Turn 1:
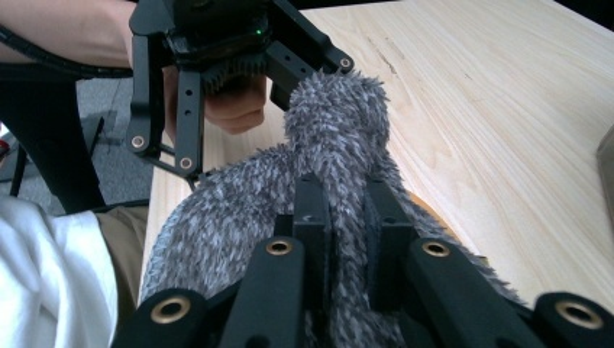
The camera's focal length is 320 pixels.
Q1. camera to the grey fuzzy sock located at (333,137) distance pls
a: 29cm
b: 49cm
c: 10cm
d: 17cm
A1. c

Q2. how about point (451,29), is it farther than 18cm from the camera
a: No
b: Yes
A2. b

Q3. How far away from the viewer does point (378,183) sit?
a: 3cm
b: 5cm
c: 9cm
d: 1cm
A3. c

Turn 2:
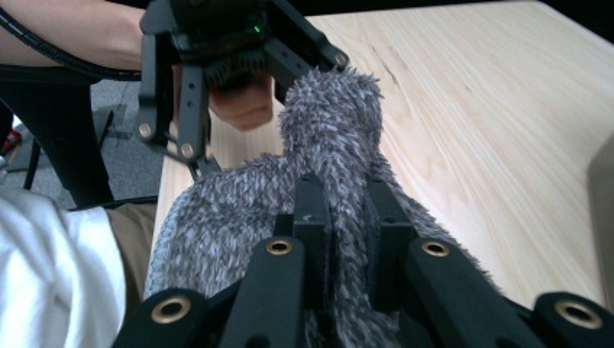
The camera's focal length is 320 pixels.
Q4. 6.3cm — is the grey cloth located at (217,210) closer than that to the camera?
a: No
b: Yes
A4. a

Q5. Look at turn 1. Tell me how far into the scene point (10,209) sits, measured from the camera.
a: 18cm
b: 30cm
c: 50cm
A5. b

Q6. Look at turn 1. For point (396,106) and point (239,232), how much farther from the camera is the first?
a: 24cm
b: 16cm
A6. a

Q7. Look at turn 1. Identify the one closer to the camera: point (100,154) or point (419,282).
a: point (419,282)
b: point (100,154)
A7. a

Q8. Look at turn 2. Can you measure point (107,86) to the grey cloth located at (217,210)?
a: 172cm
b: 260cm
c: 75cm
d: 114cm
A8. a

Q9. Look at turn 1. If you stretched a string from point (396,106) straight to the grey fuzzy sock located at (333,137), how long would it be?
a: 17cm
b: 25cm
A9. b

